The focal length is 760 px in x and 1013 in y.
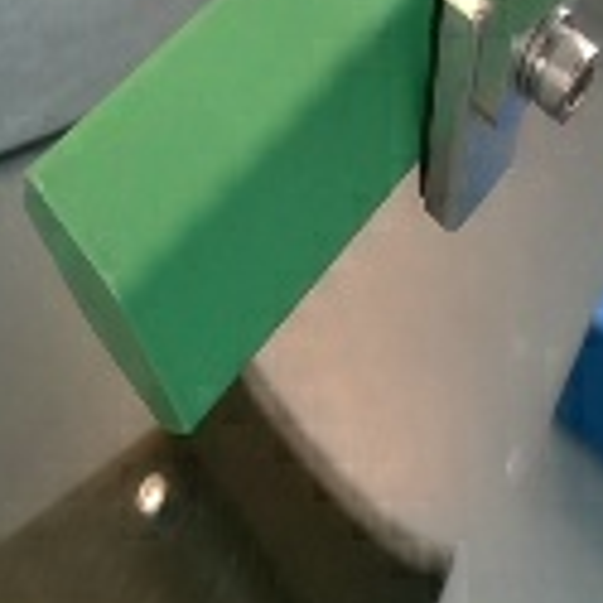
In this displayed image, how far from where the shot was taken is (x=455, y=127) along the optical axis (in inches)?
5.00

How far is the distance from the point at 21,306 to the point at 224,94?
248 millimetres

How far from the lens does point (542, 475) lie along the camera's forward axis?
12.73 inches

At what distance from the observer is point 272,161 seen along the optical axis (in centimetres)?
11.1

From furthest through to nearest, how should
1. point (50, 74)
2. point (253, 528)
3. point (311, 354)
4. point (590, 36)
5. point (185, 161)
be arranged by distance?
1. point (590, 36)
2. point (50, 74)
3. point (311, 354)
4. point (253, 528)
5. point (185, 161)

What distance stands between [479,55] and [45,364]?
0.247 meters

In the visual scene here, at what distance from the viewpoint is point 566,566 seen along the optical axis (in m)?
0.300

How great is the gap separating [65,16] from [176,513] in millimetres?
222

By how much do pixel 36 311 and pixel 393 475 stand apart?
162mm

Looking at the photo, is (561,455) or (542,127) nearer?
(561,455)

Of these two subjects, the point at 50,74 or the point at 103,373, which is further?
the point at 50,74

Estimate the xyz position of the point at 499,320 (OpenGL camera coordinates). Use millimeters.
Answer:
(98, -7, -371)

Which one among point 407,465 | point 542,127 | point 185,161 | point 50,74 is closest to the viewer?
point 185,161

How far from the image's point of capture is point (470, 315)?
37.0cm

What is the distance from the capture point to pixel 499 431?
333 mm

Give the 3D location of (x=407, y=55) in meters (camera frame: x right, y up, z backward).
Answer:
(0.018, 0.031, -0.125)

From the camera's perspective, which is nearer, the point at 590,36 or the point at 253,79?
the point at 253,79

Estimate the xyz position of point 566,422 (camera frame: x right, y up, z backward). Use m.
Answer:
(0.120, -0.041, -0.337)

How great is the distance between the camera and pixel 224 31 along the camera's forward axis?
0.118 metres

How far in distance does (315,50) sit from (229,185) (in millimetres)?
22

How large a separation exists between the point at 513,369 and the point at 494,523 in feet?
0.225

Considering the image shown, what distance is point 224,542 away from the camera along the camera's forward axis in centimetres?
27.7

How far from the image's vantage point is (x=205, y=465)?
0.294 meters
